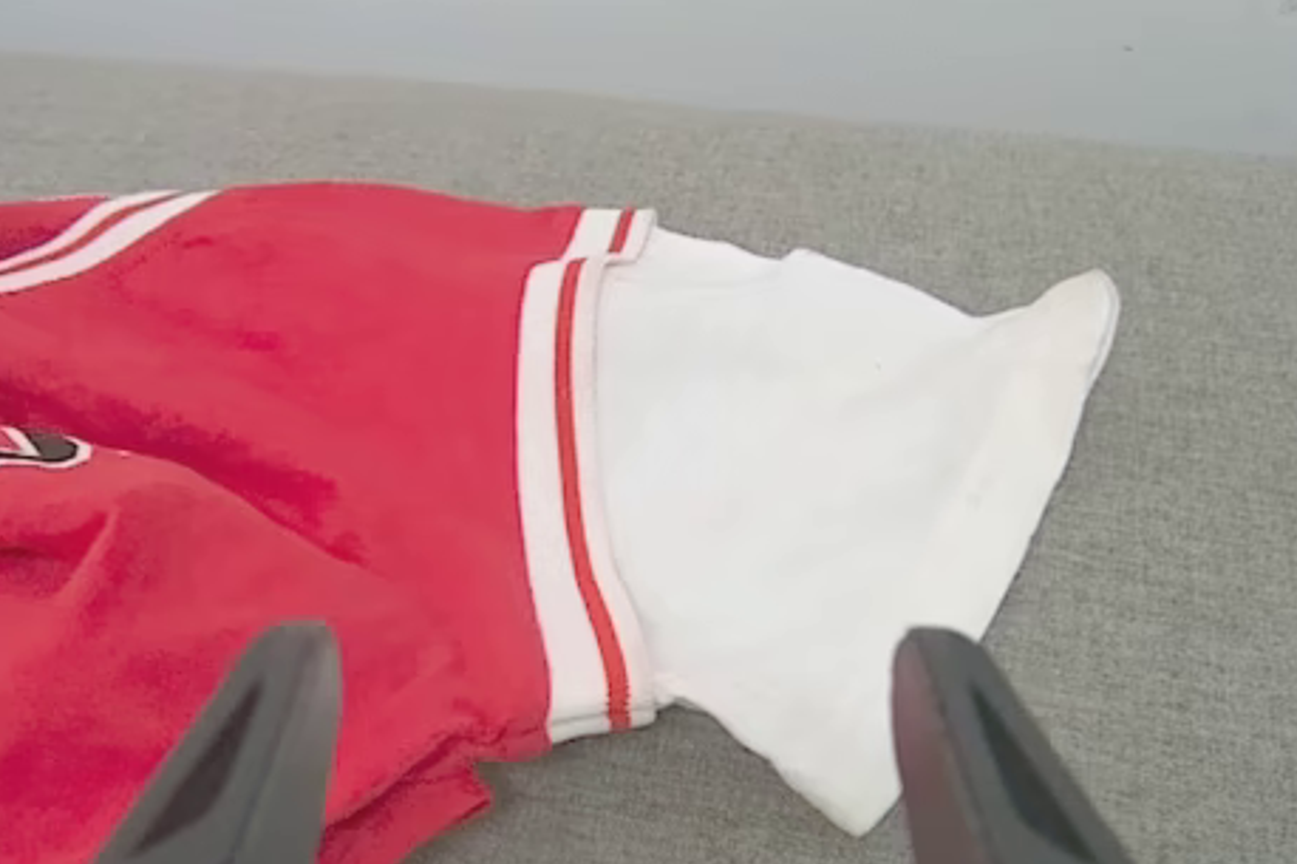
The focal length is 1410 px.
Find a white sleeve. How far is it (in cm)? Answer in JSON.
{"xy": [831, 417], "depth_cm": 28.9}
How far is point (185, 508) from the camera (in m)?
0.213
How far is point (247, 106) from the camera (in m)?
0.404
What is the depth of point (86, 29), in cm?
61.7
